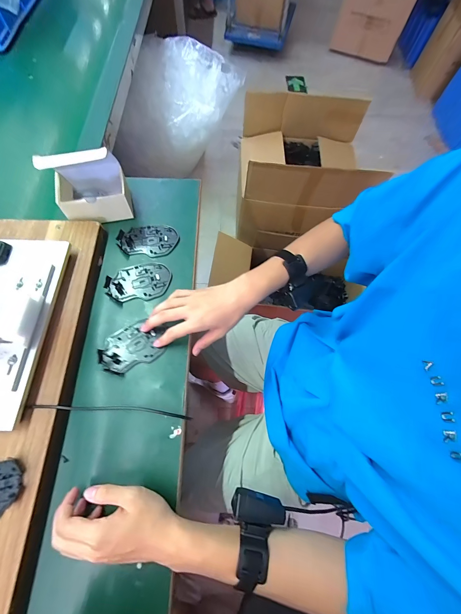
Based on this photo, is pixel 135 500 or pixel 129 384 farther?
pixel 129 384

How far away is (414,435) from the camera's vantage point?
25.5 cm

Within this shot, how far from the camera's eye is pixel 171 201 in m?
0.60

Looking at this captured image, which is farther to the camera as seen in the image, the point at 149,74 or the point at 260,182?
the point at 149,74

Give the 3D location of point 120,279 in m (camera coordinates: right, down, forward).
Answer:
(-0.206, -0.052, 0.483)

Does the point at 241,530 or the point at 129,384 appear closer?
the point at 241,530

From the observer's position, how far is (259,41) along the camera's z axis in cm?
202.5

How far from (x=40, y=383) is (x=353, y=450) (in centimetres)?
45.4

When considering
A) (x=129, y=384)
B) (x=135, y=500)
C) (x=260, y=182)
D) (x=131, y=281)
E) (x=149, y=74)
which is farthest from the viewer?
(x=149, y=74)

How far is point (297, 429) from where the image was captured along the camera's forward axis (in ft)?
1.61

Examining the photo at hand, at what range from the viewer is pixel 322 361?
19.45 inches

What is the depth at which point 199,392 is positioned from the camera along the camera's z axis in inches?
44.60

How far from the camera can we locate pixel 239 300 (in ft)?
1.38

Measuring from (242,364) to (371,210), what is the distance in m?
0.41

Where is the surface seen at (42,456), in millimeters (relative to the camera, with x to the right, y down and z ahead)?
(-259, 207, 355)

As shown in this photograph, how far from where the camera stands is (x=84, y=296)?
0.46 m

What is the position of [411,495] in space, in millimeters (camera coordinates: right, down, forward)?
(175, 182, 248)

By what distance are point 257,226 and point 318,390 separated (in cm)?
85.5

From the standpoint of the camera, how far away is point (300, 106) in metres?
1.07

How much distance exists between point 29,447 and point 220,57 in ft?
4.84

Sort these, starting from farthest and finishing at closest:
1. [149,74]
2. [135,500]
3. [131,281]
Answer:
[149,74] → [131,281] → [135,500]

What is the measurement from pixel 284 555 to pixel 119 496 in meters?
0.22

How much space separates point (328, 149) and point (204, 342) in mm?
1249
